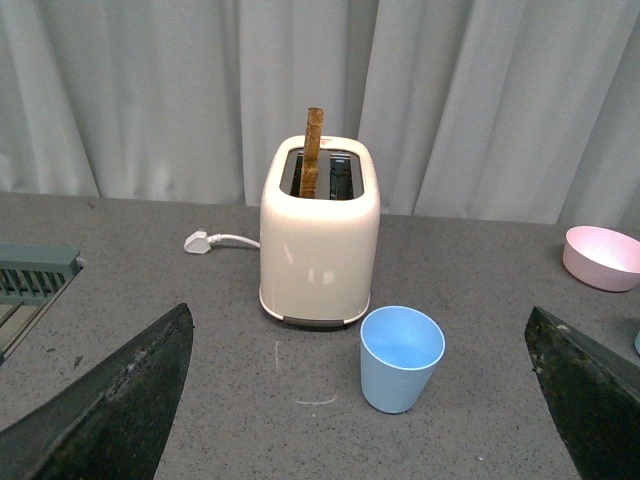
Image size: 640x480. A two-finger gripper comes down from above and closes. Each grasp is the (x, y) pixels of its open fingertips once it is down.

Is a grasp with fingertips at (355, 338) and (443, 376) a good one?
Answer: Yes

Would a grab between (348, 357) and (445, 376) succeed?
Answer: Yes

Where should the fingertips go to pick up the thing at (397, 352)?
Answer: [[352, 342], [445, 368]]

